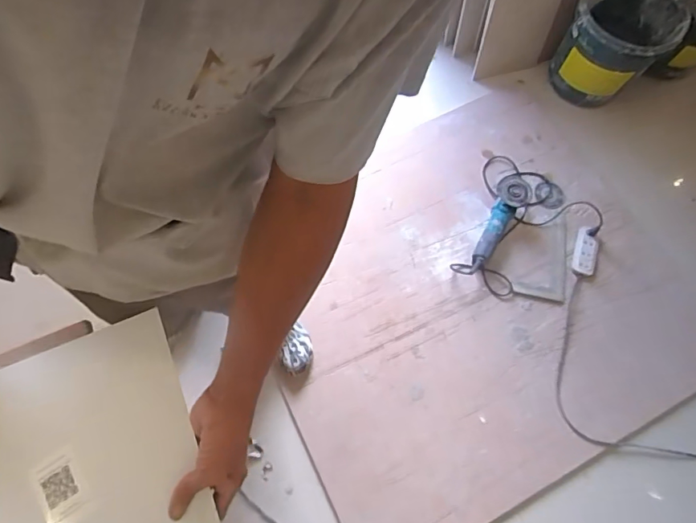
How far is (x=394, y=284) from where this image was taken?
1424 mm

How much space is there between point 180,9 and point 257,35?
4.0cm

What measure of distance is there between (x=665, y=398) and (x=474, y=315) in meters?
0.550

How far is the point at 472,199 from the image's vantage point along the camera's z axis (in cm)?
149.4

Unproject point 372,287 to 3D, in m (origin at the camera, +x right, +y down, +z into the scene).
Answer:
(0.070, 0.071, 1.412)

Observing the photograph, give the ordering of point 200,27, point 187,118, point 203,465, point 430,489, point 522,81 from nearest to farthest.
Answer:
point 200,27
point 187,118
point 203,465
point 430,489
point 522,81

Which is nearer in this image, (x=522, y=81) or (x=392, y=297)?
(x=392, y=297)

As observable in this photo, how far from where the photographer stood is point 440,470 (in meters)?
1.274

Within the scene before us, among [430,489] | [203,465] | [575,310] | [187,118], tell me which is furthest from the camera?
[575,310]

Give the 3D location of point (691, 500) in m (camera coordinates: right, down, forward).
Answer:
(0.870, 0.602, 1.300)

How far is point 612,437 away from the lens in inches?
51.46

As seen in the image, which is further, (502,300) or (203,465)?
(502,300)

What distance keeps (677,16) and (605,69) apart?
0.287 m

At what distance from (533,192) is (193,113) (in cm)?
138.1

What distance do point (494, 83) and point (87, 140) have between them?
164.1 centimetres

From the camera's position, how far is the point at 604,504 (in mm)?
1287

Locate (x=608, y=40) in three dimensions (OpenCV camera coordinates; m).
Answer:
(0.746, -0.640, 1.342)

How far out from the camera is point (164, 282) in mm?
503

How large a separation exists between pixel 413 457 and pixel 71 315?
3.489 ft

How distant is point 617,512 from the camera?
128.4 centimetres

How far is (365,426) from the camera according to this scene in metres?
1.301

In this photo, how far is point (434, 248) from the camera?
1455mm

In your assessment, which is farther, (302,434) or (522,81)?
(522,81)
